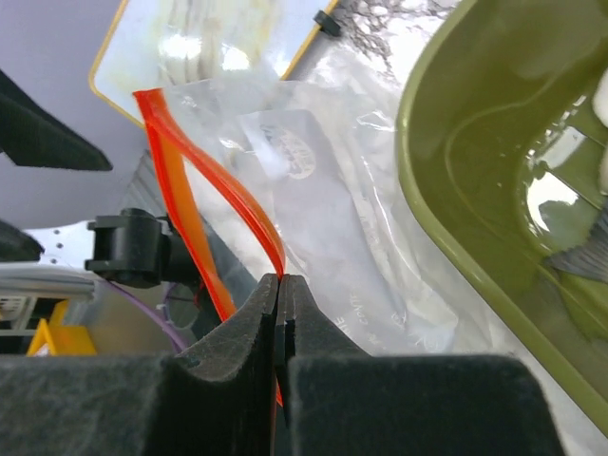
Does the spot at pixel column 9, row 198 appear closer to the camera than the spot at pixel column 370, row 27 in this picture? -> No.
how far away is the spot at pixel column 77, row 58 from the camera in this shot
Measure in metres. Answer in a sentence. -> The depth is 0.616 m.
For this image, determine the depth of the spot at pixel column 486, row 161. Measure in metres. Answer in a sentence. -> That's 0.264 m.
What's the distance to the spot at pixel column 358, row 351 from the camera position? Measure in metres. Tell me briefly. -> 0.077 m, roughly.
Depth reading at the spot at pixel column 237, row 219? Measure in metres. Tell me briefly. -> Looks like 0.546 m.
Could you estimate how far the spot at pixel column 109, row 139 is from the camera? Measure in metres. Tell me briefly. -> About 0.707 m.
